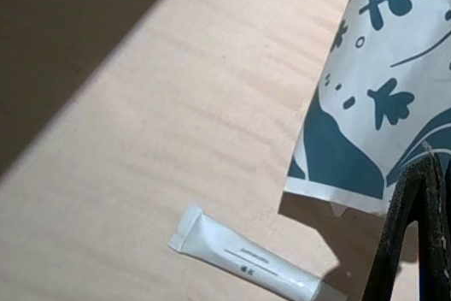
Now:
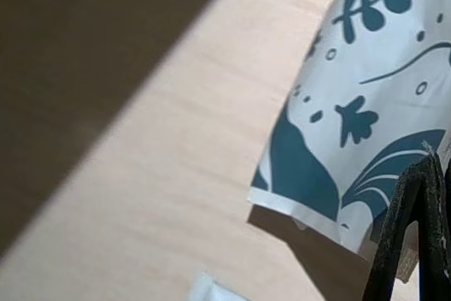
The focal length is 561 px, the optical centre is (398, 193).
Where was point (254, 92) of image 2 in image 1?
[246, 36]
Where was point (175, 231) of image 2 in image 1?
[166, 164]
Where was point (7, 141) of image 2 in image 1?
[3, 70]
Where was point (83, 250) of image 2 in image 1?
[77, 178]
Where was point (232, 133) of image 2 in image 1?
[224, 75]
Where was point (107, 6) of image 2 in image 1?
out of view
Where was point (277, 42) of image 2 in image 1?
out of view
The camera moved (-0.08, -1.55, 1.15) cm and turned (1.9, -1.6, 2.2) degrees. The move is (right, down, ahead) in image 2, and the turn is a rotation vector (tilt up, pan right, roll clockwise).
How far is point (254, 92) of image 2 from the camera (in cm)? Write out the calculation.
In image 1: (246, 36)
Lens distortion: small
Corrected for the turn = (246, 36) rotated by (-1.9, 1.6, -2.2) degrees = (258, 62)
Shift in y = 62 - 92 = -30 px
Pixels from centre = 62 - 193 = -131 px
Depth = (focal length * move down - pixels from centre * move ahead) / shift = (561 * (-1.55) - (-131) * 1.15) / (-30) = (-869.55 - (-150.65)) / (-30) = -718.9 / (-30) = 24.0 cm
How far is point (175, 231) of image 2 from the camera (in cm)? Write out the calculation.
In image 1: (166, 164)
Lens distortion: small
Corrected for the turn = (166, 164) rotated by (-1.9, 1.6, -2.2) degrees = (184, 191)
Shift in y = 191 - 231 = -40 px
Pixels from centre = 191 - 193 = -2 px
Depth = (focal length * move down - pixels from centre * move ahead) / shift = (561 * (-1.55) - (-2) * 1.15) / (-40) = (-869.55 - (-2.3)) / (-40) = -867.25 / (-40) = 21.7 cm
